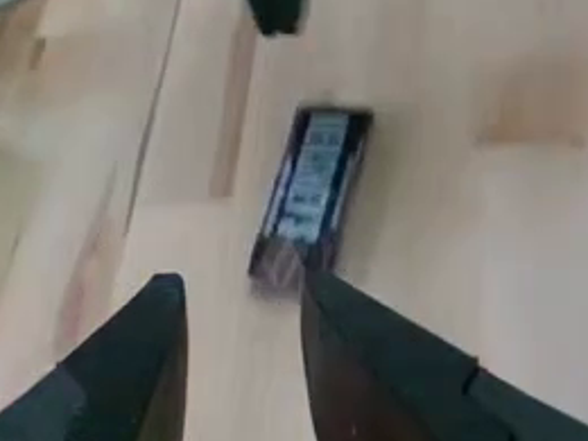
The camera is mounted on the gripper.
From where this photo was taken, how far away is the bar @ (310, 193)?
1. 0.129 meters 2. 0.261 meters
2.
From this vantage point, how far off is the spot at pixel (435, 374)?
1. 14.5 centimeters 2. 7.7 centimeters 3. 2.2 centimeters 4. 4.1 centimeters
2.
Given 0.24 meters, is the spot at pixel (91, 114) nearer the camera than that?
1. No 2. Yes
1.
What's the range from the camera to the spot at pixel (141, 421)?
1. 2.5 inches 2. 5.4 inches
1.
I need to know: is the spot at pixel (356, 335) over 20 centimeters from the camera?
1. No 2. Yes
1.
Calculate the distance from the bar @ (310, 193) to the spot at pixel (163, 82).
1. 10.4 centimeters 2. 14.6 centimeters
1.
